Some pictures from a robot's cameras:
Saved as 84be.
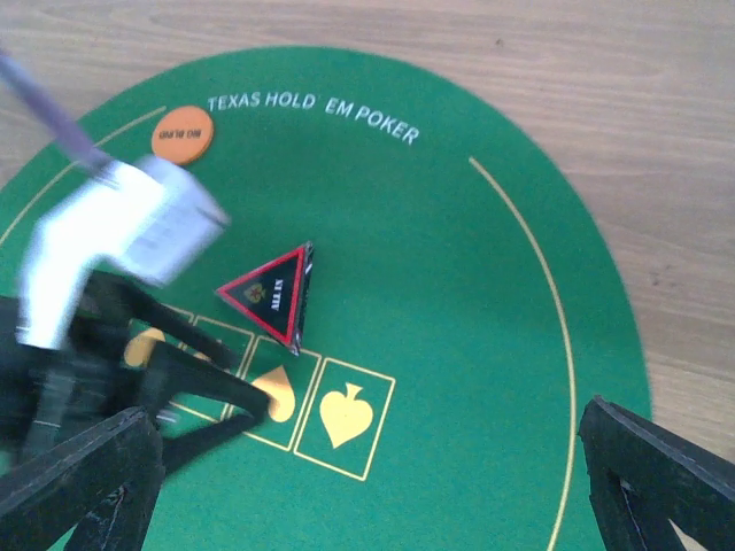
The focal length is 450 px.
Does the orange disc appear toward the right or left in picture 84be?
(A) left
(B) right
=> (A)
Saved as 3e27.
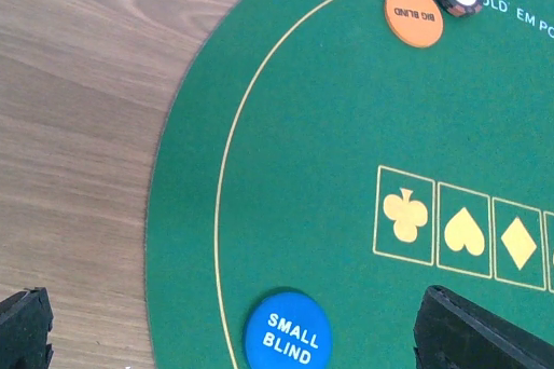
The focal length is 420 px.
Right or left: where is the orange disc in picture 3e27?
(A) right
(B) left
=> (A)
